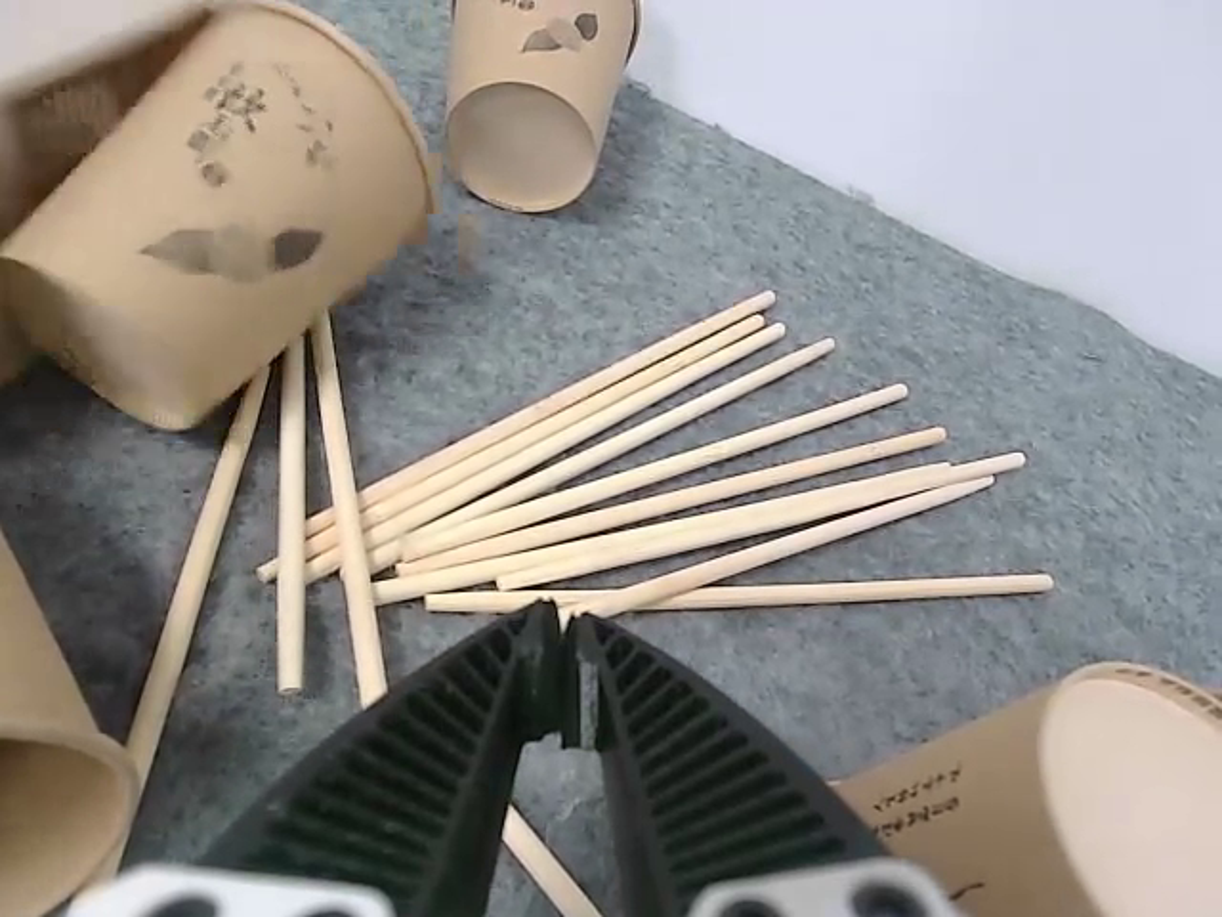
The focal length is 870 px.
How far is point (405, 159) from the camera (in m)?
0.21
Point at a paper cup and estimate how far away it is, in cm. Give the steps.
Pixel: (537, 65)
Endpoints: (449, 106), (611, 106)
Size in the image = 611 - 449 = 162 px
True size ≈ 5.4 cm
Distance = focal length × true size / size in the image = 870 × 5.4 / 162 = 29.0 cm
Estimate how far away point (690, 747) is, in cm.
9.6
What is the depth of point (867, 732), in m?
0.21
